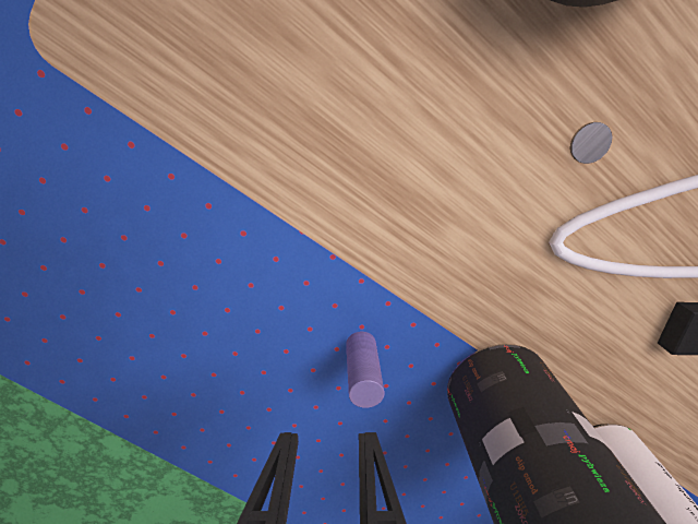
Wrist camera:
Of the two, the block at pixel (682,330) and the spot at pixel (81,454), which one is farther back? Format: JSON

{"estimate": "spot at pixel (81,454)"}

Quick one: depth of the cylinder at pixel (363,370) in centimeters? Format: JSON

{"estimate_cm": 20.8}

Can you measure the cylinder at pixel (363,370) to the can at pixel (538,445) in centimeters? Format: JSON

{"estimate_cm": 8.8}

